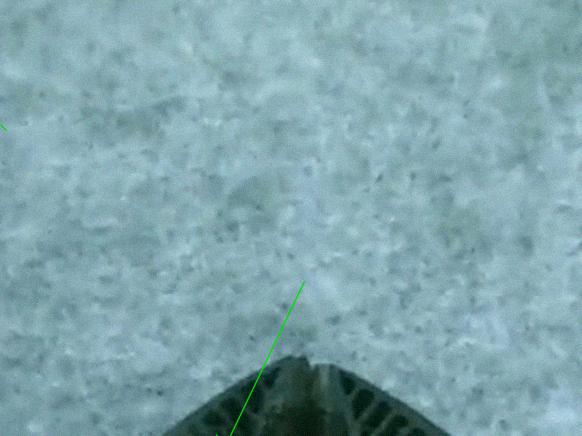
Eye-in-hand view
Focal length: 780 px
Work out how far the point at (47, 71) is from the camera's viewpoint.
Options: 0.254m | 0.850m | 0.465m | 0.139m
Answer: 0.139m
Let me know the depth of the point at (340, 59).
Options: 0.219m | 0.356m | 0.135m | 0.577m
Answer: 0.135m
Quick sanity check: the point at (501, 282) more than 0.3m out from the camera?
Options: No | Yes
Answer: No
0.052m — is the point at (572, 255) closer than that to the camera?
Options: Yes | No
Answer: No
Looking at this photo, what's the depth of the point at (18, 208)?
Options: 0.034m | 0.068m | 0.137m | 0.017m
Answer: 0.137m
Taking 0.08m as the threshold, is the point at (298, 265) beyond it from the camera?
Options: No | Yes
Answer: Yes
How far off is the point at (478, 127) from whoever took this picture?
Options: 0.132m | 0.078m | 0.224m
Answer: 0.132m
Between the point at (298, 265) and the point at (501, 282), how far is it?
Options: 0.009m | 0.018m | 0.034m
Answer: 0.034m
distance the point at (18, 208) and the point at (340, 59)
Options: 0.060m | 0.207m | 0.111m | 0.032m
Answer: 0.060m
